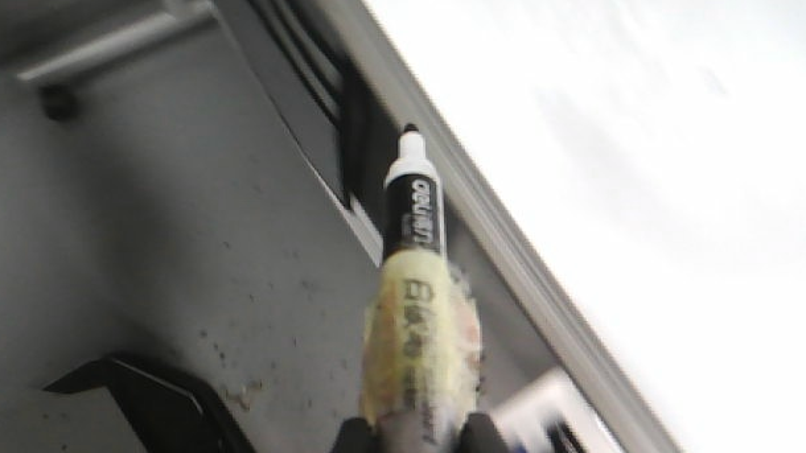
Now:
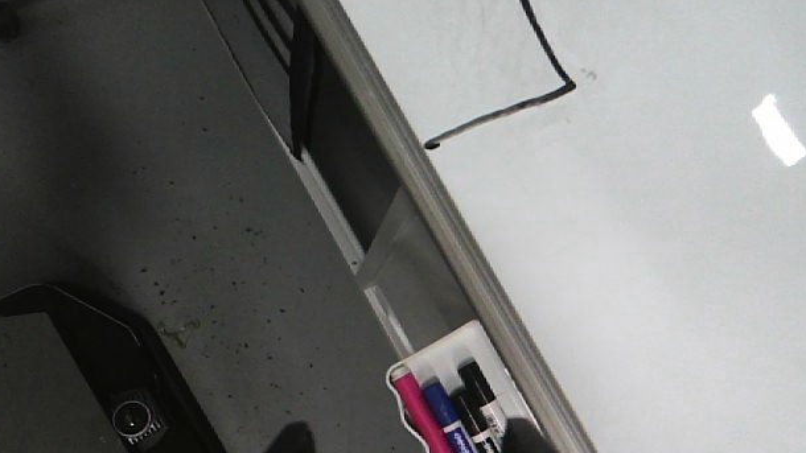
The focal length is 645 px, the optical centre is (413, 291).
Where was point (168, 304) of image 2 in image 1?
[229, 367]
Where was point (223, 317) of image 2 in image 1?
[285, 376]
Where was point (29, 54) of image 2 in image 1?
[85, 132]
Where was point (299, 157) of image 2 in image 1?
[349, 208]
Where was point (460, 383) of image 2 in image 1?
[547, 447]
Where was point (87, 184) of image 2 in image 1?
[146, 252]
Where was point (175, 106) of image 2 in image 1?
[226, 168]
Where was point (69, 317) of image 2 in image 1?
[132, 388]
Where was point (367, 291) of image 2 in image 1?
hidden
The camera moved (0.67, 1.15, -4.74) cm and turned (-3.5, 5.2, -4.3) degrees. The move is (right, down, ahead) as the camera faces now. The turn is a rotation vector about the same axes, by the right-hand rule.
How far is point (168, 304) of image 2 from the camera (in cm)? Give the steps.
Same point in image 1: (229, 367)
Lens distortion: small
Corrected for the turn = (229, 367) rotated by (3.5, -5.2, 4.3) degrees = (161, 312)
Disparity in y = 312 - 304 = 8 px, too small to triangulate
Depth ~ 110.7 cm
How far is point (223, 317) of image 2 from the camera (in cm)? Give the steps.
Same point in image 1: (285, 376)
Lens distortion: small
Corrected for the turn = (285, 376) rotated by (3.5, -5.2, 4.3) degrees = (219, 325)
Disparity in y = 325 - 317 = 8 px, too small to triangulate
Depth ~ 112.1 cm
